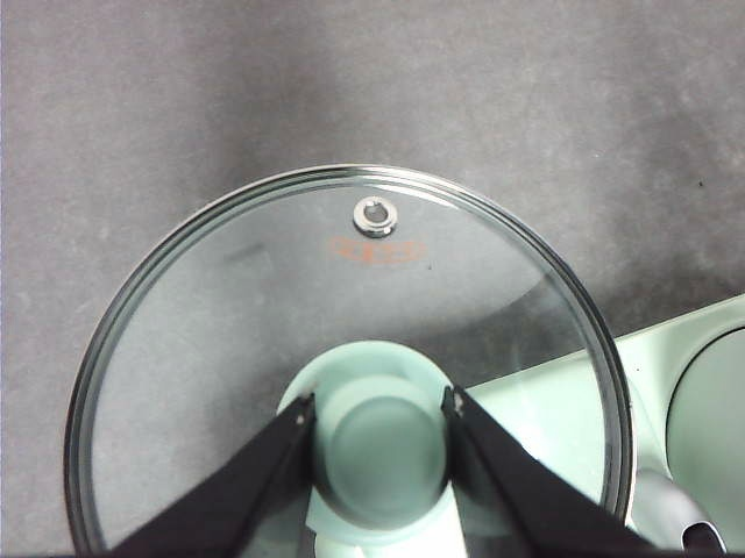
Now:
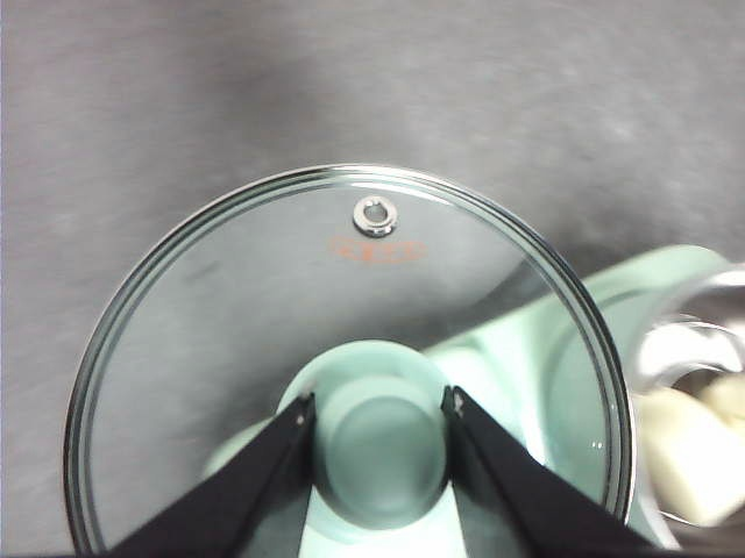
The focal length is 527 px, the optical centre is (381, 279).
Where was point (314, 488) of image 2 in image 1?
moved
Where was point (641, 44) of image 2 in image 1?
out of view
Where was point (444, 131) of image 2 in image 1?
[559, 150]
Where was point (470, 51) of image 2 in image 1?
[588, 73]
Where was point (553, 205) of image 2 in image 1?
[665, 229]
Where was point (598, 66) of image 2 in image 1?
[714, 95]
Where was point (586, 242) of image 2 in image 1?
[697, 269]
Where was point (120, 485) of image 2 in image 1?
hidden
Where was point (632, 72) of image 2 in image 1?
out of view
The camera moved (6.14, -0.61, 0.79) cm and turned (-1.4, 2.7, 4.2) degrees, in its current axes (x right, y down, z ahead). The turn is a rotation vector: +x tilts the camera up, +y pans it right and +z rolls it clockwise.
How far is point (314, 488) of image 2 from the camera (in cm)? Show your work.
In image 1: it moved, so can't triangulate
Depth by eye ≈ 11.2 cm
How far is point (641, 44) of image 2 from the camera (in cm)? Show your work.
In image 1: out of view, so can't triangulate
Depth by eye ≈ 43.4 cm
